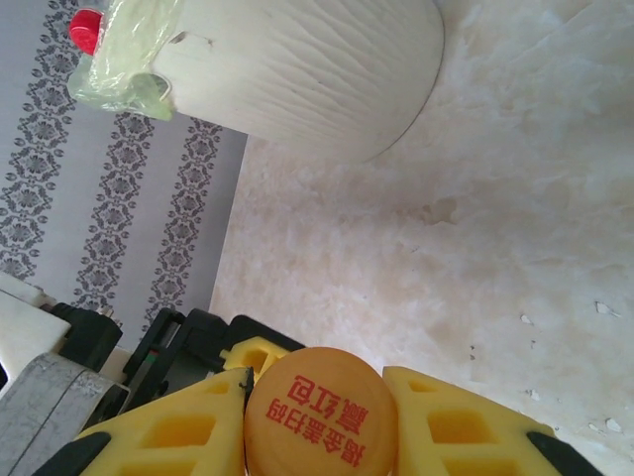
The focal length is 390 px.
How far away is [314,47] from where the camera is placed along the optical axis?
0.330 metres

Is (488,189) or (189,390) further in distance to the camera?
(488,189)

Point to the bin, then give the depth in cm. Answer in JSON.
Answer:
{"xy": [298, 69], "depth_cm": 33.9}

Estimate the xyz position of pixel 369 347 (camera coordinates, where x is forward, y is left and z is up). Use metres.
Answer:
(0.418, -0.057, -0.113)

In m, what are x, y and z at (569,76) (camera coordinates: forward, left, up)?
(0.304, -0.199, 0.131)

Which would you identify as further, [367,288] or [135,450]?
[367,288]

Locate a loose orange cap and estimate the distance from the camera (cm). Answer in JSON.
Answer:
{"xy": [322, 417], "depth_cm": 7.8}

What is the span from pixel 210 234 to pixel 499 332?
0.662 meters

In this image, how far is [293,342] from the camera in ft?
0.588

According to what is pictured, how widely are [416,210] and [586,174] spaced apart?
0.156 meters

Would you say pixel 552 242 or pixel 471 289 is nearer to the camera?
pixel 552 242

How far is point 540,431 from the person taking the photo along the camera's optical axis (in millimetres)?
63

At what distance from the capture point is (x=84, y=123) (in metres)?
0.693

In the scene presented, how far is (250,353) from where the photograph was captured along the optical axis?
0.178m

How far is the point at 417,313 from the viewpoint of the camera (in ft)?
1.239

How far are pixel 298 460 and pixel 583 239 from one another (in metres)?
0.282

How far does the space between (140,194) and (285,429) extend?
0.773m

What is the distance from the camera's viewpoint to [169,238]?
2.620ft

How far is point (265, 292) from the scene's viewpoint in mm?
619
